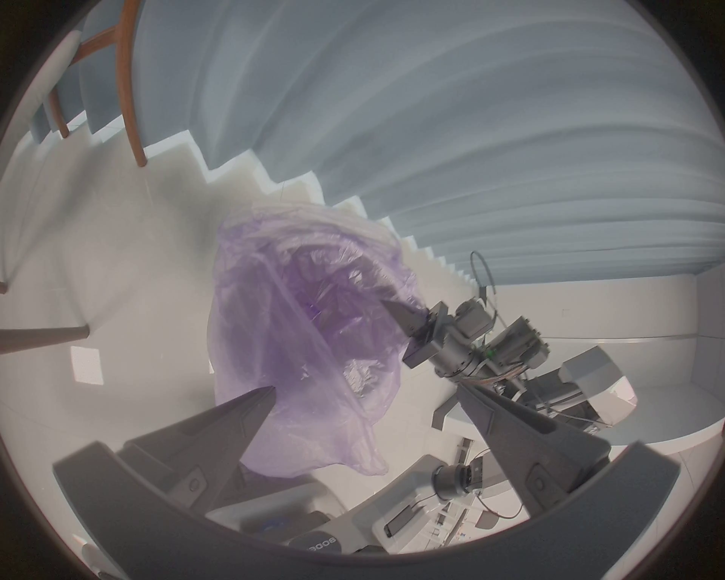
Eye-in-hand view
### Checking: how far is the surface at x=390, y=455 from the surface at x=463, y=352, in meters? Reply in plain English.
The actual distance between the surface at x=390, y=455 and the surface at x=463, y=352 is close to 1.123 m.

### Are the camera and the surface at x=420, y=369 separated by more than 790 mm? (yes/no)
yes

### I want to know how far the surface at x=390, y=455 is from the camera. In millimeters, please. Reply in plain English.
From where the picture was taken, the surface at x=390, y=455 is about 906 mm away.

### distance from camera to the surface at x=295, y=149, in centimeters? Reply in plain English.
Seen from the camera, the surface at x=295, y=149 lies at a depth of 38.2 cm.

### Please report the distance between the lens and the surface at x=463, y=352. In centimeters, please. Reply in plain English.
In this image, the depth of the surface at x=463, y=352 is roughly 20.4 cm.

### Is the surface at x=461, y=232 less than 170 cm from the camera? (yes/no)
yes

